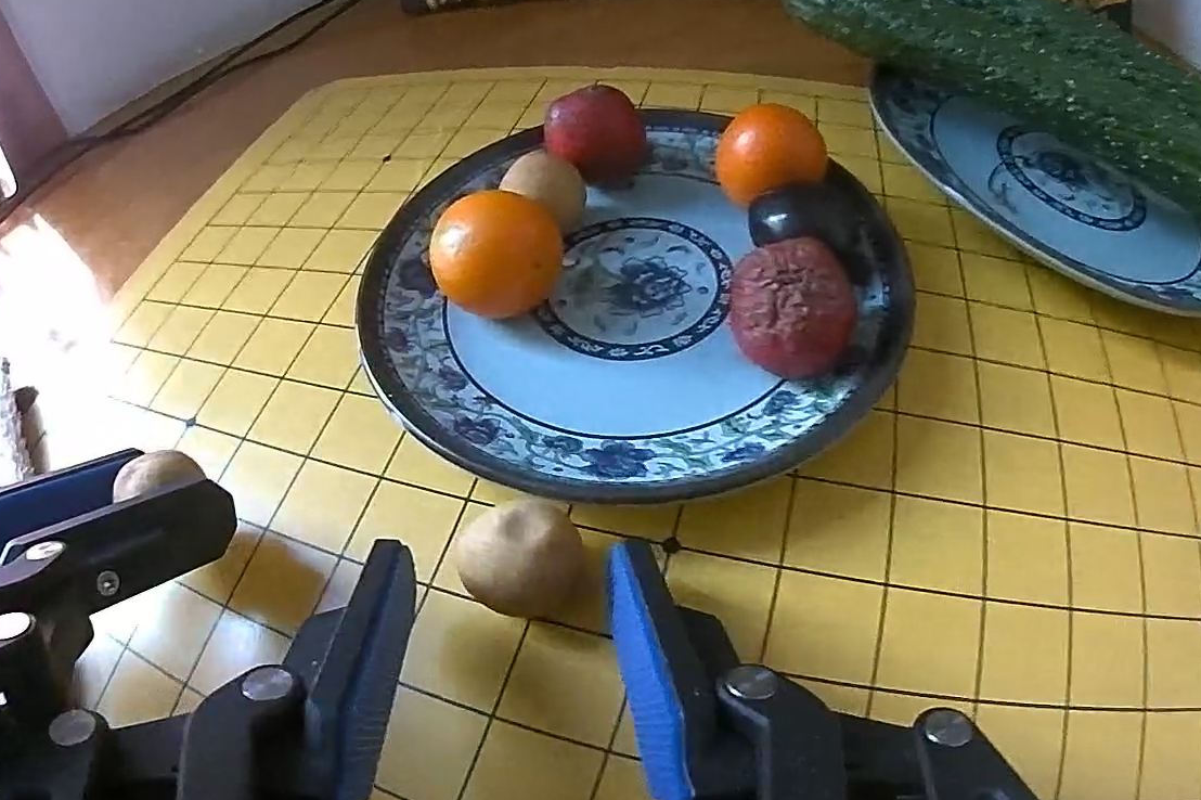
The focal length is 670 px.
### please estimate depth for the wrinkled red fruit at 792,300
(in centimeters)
13.0 cm.

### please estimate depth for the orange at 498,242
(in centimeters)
16.0 cm.

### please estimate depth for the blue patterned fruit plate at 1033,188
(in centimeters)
17.3 cm.

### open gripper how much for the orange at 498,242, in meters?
0.033 m.

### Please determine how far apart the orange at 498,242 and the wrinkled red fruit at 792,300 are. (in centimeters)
7.1 cm.

